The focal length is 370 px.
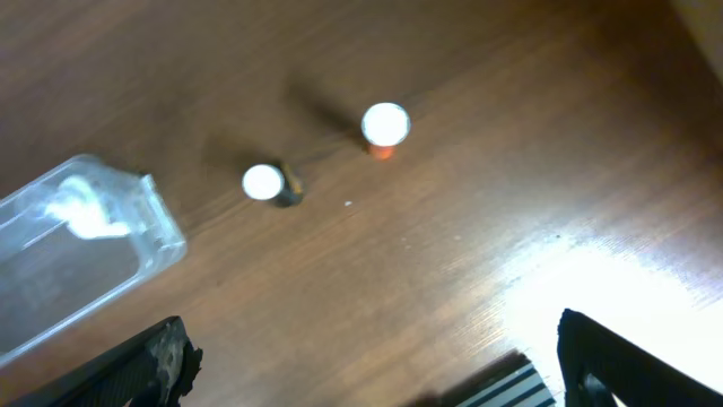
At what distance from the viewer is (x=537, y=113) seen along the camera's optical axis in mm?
421

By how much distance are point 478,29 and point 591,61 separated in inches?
5.30

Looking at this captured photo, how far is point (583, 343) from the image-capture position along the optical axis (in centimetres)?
8.3

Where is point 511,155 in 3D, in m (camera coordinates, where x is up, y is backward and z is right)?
(0.054, -0.423, 0.177)

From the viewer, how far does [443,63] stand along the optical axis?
0.425 meters

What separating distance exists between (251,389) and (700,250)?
549mm

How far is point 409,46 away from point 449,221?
0.683 ft

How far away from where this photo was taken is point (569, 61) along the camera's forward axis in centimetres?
41.9

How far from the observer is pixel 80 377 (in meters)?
0.063

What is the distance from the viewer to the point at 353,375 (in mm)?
434

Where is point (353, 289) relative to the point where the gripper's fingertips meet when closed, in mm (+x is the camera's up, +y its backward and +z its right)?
(-68, -338, -6)

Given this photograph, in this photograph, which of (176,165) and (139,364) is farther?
(176,165)

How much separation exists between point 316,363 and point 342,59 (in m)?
0.361

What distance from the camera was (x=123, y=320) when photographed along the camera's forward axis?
44.4cm

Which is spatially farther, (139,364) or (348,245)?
(348,245)

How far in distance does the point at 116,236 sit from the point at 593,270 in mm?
569

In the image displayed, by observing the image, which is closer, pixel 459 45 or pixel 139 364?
pixel 139 364

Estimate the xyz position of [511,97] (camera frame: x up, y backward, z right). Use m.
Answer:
(0.121, -0.422, 0.177)

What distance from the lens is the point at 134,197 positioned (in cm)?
38.2

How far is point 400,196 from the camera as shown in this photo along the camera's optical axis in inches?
16.89

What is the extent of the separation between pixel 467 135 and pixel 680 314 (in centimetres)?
32.0

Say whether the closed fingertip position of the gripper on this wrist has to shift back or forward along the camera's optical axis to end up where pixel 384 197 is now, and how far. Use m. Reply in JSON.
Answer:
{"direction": "forward", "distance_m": 0.335}

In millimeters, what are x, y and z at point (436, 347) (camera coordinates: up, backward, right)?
(-171, -429, 92)

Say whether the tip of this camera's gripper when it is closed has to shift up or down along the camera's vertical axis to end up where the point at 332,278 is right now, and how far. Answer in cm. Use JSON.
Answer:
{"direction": "down", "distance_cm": 5.5}

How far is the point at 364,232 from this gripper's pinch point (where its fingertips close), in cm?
33.6
